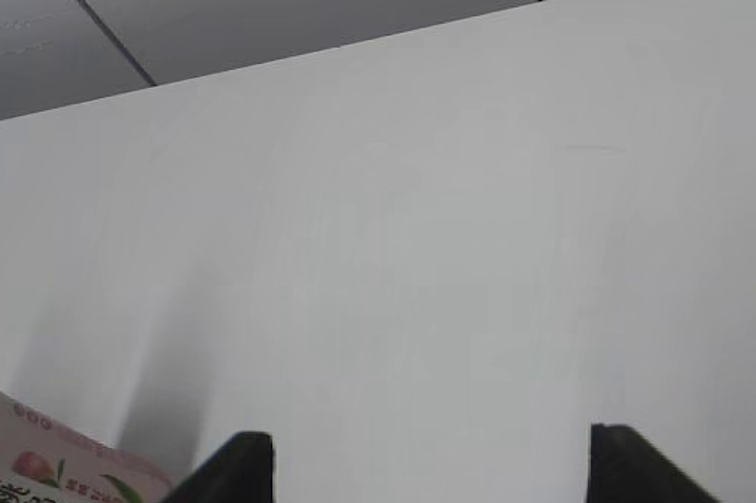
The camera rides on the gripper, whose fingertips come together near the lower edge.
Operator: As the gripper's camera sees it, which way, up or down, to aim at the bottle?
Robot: Move the hand down.
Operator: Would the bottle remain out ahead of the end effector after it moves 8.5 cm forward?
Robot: Yes
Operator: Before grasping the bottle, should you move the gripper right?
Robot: No
